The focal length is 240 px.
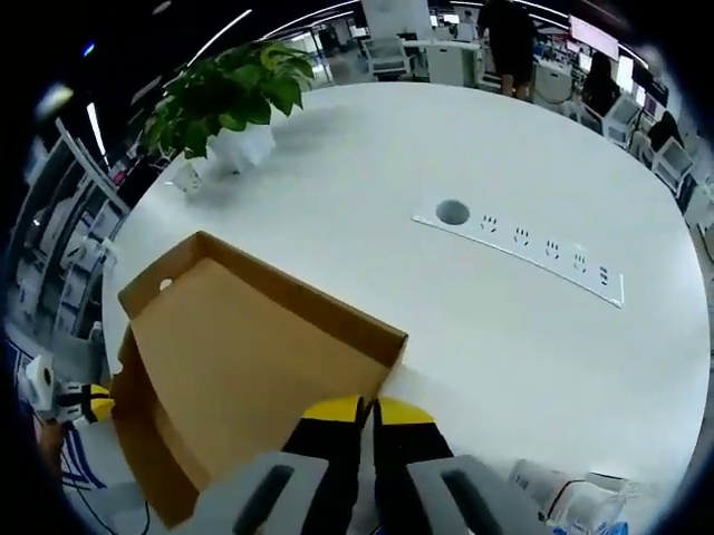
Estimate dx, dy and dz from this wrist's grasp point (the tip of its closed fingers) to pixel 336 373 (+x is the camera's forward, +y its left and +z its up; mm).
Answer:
(35, 34, -8)

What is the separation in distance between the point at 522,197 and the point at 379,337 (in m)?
0.272

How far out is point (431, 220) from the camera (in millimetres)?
262

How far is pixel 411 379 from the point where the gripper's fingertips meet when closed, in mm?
72

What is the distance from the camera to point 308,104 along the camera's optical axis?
603 millimetres

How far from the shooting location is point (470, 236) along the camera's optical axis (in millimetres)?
241

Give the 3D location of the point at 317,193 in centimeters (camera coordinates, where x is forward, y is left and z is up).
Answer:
(32.9, 7.5, 14.0)

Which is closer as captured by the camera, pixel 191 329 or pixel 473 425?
pixel 473 425

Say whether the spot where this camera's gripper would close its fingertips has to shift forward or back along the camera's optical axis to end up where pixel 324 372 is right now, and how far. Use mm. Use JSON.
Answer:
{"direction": "forward", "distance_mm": 35}

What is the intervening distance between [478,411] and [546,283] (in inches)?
5.85

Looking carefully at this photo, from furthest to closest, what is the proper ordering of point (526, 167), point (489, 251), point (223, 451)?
point (526, 167)
point (489, 251)
point (223, 451)

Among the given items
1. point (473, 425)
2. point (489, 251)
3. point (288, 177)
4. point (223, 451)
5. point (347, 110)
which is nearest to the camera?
point (223, 451)

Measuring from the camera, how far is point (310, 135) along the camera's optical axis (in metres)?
0.446

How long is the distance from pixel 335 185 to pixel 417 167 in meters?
0.126

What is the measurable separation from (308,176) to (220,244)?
0.204m

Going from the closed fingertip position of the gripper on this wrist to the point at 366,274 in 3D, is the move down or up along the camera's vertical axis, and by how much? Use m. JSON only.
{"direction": "up", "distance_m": 0.068}

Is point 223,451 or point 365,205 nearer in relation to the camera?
point 223,451

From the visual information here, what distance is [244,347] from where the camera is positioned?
17.6cm

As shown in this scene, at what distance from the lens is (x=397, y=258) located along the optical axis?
24.7 cm

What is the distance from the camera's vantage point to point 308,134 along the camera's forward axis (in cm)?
45.5

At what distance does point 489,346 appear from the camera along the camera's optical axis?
187 mm

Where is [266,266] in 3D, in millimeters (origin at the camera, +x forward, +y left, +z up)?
(188, 86, 17)

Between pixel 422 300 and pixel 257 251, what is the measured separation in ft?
0.751

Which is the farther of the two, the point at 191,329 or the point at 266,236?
the point at 266,236

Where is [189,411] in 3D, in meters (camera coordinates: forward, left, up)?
(0.126, 0.140, -0.099)

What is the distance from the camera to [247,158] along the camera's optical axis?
0.413m

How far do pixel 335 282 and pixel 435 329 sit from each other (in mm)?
114
